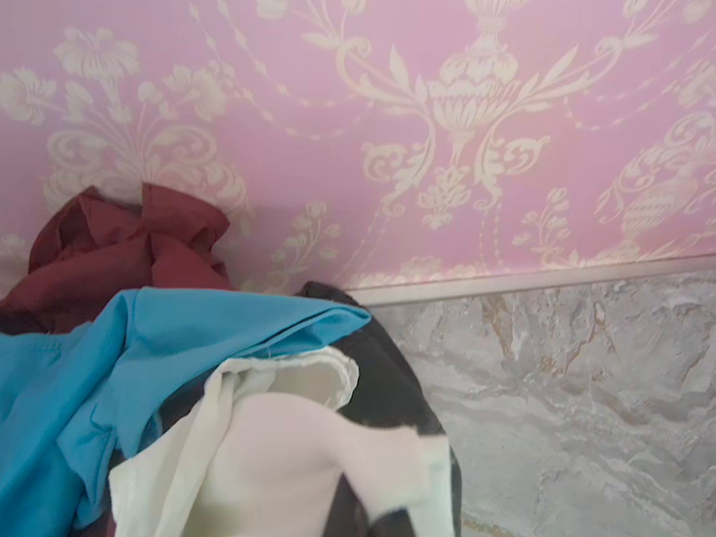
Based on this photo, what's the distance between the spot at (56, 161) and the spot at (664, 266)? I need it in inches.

around 28.2 inches

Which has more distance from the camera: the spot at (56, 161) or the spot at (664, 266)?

the spot at (664, 266)

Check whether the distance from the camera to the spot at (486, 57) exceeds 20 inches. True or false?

false

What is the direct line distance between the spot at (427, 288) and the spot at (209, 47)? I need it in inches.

around 14.9 inches

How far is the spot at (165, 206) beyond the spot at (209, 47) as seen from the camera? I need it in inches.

around 4.0 inches

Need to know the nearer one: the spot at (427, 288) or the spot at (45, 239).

the spot at (45, 239)

